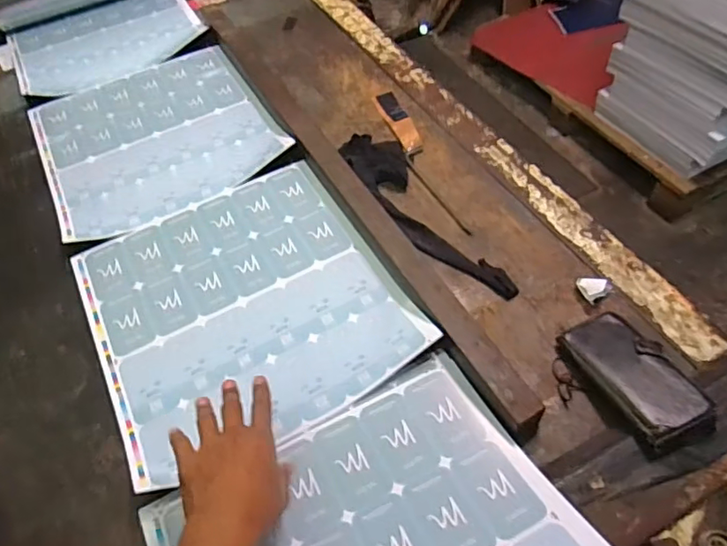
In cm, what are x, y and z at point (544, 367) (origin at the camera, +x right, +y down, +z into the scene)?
(20.2, 10.6, 62.8)

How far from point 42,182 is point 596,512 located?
34.81 inches

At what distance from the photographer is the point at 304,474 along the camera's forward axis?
22.69 inches

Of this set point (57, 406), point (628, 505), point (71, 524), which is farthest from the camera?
point (57, 406)

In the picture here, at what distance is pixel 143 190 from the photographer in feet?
2.818

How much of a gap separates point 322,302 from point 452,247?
0.185 metres

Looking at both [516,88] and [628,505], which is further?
[516,88]

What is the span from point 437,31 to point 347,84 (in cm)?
171.2

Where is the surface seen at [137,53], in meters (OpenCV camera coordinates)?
(-0.441, -0.427, 1.097)

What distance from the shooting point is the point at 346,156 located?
829 mm

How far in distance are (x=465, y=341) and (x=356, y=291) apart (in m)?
0.163

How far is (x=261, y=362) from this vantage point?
2.171ft

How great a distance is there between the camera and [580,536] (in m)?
0.486

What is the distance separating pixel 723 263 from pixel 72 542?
1719mm

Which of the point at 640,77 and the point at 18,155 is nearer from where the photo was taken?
the point at 18,155

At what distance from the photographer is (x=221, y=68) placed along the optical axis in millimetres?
1034

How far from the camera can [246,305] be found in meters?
0.715

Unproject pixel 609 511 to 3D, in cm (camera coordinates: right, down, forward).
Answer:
(22.9, 22.2, 52.3)

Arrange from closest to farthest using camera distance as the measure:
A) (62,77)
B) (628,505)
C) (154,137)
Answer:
1. (628,505)
2. (154,137)
3. (62,77)

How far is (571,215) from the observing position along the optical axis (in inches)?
30.22

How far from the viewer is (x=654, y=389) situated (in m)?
0.568

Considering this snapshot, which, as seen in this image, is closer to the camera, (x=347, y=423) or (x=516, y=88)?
(x=347, y=423)

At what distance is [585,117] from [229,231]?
5.203ft
